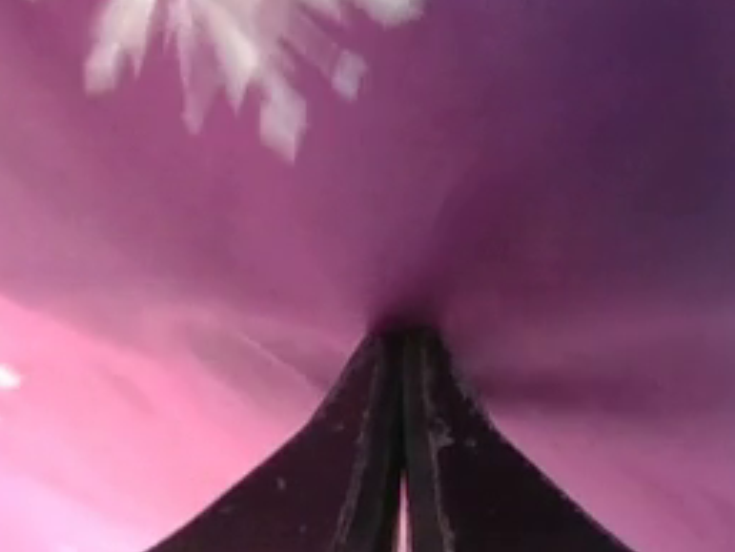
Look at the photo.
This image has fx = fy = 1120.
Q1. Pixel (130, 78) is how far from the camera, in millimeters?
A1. 118

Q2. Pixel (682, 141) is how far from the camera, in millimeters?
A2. 102

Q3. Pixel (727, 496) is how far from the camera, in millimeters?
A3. 144

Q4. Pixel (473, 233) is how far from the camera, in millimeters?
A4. 120

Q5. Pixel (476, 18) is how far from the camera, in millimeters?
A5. 99

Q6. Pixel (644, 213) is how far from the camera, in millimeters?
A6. 110

